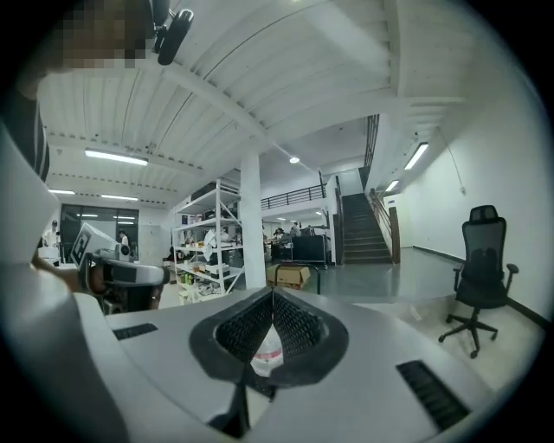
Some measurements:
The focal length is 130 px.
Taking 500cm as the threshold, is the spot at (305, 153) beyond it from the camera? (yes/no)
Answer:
Yes.
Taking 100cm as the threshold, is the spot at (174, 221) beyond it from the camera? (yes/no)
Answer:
Yes.
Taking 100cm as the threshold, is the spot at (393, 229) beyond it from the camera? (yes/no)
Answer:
Yes.
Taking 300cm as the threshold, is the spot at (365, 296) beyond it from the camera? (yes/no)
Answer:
No.
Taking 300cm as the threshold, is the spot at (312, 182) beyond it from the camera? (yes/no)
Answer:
Yes.
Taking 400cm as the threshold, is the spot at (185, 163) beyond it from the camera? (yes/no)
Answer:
No.
